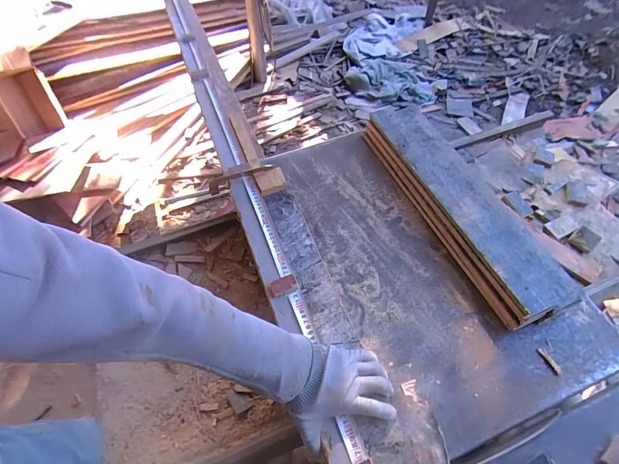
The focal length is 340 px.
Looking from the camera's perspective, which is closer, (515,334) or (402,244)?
(515,334)

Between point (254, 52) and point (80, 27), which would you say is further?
point (254, 52)

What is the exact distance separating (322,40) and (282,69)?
39.3 centimetres

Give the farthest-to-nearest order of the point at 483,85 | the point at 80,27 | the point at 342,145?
1. the point at 483,85
2. the point at 80,27
3. the point at 342,145

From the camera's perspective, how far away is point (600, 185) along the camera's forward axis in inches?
63.28

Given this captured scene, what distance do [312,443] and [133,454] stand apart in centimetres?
33.2

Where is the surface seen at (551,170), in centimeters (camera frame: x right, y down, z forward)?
(65.4, -16.7, 92.8)

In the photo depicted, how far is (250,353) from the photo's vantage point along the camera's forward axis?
0.42 metres

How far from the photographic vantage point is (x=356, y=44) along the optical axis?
7.833ft

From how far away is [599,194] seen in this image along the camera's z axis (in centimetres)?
155.9

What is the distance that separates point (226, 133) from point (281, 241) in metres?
0.34

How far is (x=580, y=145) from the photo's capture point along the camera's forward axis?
185.0 centimetres

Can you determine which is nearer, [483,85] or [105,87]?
[105,87]

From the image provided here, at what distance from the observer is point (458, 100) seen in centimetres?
214.8

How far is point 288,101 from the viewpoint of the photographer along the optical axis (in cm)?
202.9

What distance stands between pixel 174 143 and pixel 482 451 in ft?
6.16

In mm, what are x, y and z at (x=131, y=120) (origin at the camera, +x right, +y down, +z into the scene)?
(-979, -613, 1887)

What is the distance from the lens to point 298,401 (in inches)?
18.97

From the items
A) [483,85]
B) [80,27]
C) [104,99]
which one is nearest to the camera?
[80,27]

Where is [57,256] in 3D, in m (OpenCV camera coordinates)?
(-0.173, 0.017, 0.236)

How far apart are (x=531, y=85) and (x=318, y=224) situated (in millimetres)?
2283

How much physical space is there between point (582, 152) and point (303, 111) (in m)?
1.51

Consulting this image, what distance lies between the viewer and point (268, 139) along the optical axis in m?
1.85
